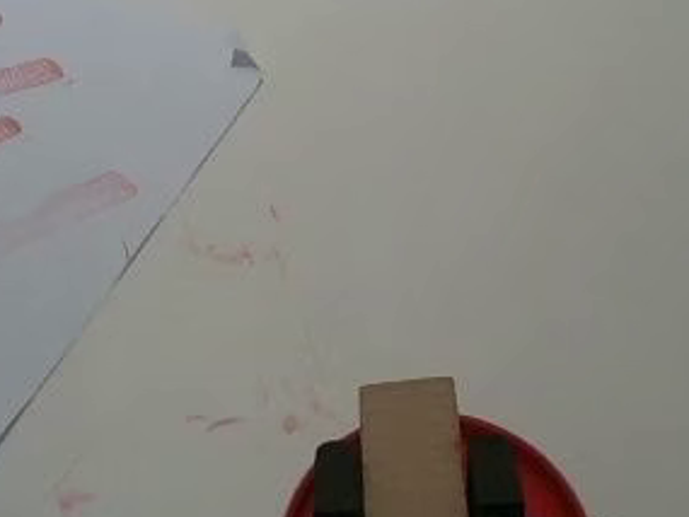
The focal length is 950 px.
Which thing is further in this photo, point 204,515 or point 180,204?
point 180,204

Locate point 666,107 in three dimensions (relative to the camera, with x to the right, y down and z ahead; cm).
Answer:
(10.5, -4.9, 30.3)

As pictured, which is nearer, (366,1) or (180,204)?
(180,204)

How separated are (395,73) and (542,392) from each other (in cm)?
12.4

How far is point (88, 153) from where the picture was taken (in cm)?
27.7

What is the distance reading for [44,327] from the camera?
0.238 metres

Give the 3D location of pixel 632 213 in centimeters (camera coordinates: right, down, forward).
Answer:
(8.4, -1.3, 27.3)

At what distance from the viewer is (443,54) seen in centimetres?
31.5

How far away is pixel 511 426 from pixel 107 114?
0.152 meters

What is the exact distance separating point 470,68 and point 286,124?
6.6cm

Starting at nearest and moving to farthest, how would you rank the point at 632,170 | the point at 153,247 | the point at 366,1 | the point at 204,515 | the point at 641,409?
1. the point at 204,515
2. the point at 641,409
3. the point at 153,247
4. the point at 632,170
5. the point at 366,1

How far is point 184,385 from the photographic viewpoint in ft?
0.753

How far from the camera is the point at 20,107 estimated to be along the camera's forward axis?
28.8cm

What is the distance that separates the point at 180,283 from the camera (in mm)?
250

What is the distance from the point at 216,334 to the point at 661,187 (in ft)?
0.456

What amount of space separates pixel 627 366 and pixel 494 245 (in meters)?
0.050

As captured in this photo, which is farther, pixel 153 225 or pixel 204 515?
pixel 153 225

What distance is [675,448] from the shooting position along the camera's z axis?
22.3 cm

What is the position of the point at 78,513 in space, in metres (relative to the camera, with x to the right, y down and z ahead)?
(-0.056, 0.054, 0.207)

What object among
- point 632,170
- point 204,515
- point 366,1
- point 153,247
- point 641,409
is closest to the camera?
point 204,515

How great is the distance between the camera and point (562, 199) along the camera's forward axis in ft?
0.904

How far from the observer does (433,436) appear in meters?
0.161

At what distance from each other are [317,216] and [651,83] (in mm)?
126
